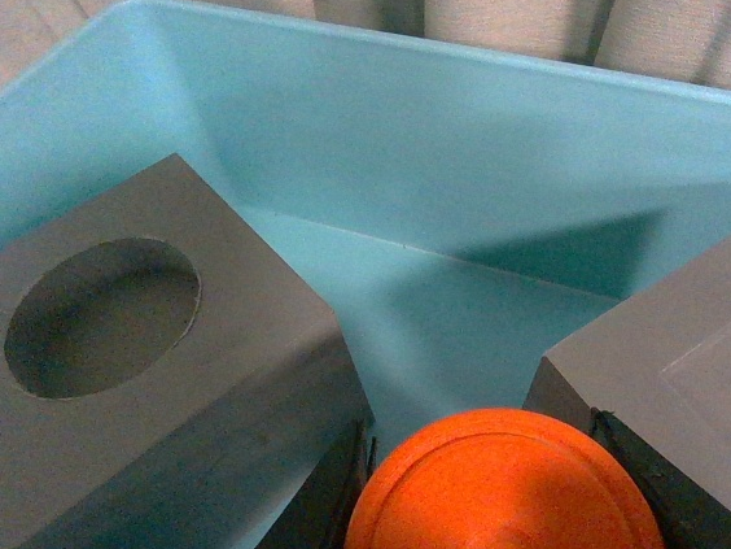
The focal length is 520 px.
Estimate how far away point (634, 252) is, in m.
0.215
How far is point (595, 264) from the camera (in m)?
0.228
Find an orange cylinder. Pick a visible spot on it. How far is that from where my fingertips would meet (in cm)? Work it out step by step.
Where the fingertips would meet: at (456, 427), depth ~ 10.0 cm
Orange cylinder: at (508, 519), depth ~ 7.8 cm
Ahead = object depth - fingertip depth = 7.8 - 10.0 = -2.2 cm
Right of the fingertips ~ 0.6 cm
Down from the fingertips ~ 0.9 cm
Straight-line distance = sqrt(ahead**2 + right**2 + down**2) = sqrt((-2.2)**2 + 0.6**2 + 0.9**2) = 2.5 cm
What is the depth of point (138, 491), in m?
0.128
